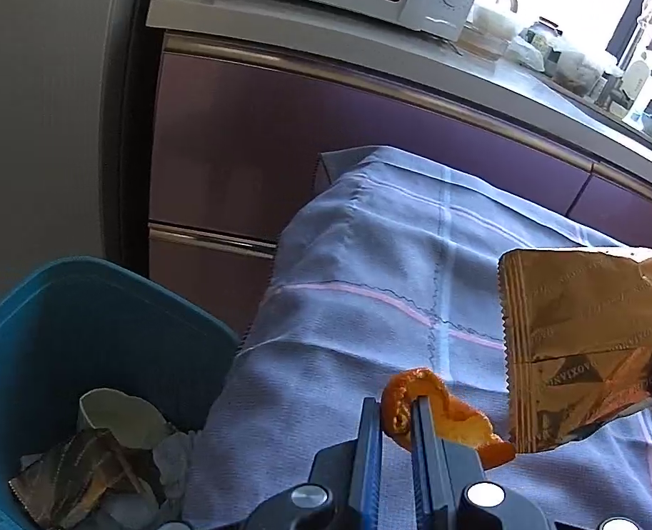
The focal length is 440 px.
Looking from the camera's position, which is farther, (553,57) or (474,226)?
(553,57)

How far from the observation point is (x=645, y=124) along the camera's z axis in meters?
1.10

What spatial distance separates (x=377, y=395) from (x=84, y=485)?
0.23 metres

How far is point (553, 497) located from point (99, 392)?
0.34m

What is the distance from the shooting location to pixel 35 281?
268mm

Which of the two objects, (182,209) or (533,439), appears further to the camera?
(182,209)

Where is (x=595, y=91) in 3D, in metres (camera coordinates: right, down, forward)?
(0.741, -0.518, 1.010)

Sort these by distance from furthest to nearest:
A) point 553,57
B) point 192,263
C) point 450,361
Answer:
point 553,57 > point 192,263 > point 450,361

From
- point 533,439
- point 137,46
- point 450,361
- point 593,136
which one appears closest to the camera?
point 533,439

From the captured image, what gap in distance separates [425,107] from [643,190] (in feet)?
1.53

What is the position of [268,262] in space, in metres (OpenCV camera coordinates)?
(-0.101, -0.005, 0.760)

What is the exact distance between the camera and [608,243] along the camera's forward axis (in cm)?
42.0

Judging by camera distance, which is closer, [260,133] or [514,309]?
[514,309]

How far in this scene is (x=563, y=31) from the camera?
98.9 cm

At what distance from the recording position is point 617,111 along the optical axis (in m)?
1.03

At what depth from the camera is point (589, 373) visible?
0.15 metres

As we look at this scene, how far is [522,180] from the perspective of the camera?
26.05 inches

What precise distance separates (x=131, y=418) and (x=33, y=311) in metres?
0.13

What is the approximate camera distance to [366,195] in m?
0.34

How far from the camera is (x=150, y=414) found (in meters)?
0.35

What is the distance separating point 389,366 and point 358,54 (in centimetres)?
47.1

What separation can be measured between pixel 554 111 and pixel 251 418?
63.6cm

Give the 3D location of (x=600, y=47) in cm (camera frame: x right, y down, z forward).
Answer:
(84.3, -73.1, 108.9)
